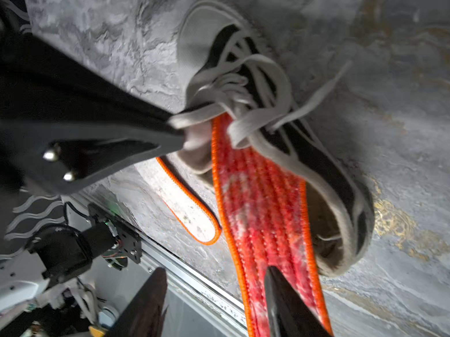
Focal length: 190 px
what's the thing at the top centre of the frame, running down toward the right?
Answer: a sneaker with laces
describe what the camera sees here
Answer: A grey and black lace-up sneaker lies on a grey marbled surface with a red patterned insole across it and a pale insole beside it, with black gripper parts in view.
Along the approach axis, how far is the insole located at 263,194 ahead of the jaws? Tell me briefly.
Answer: Roughly 5.2 cm ahead of the tips.
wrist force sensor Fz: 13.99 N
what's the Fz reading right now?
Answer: 13.99 N
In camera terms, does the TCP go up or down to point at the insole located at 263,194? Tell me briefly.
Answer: Head up to aim at the insole located at 263,194.
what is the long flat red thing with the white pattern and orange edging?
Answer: a shoe insole
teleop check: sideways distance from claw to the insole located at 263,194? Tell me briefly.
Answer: 3.1 cm to the right or so.
